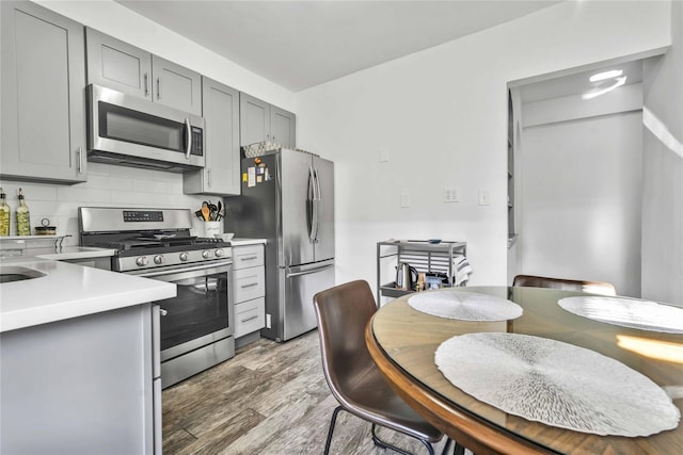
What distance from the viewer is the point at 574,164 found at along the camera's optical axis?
392 centimetres

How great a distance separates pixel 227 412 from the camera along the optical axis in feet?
5.74

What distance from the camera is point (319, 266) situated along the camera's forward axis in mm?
3158

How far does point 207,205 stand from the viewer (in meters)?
2.94

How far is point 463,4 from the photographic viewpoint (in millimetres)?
2275

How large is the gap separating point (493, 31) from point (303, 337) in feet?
10.4

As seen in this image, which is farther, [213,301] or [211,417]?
[213,301]

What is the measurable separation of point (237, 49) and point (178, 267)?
6.89 feet

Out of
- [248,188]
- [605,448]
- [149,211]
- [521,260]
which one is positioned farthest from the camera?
[521,260]

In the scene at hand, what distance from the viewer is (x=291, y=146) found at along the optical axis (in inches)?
145

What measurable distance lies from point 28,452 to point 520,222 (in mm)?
4765

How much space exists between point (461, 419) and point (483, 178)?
2.39 metres

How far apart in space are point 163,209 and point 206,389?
1533mm

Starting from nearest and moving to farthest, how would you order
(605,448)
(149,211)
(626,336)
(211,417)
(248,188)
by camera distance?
(605,448)
(626,336)
(211,417)
(149,211)
(248,188)

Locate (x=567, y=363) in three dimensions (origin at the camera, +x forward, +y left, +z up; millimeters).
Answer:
(666, -494, -299)

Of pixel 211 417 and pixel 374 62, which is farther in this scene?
pixel 374 62

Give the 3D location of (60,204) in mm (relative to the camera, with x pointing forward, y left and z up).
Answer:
(2102, 1945, 162)

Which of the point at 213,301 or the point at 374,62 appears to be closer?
the point at 213,301

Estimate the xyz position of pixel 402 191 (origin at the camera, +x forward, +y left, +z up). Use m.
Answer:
(2.99, -0.60, 0.36)

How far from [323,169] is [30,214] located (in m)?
2.28

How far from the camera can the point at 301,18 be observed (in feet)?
7.97

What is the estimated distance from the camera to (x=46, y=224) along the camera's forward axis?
2.03 metres

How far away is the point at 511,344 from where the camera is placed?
30.3 inches
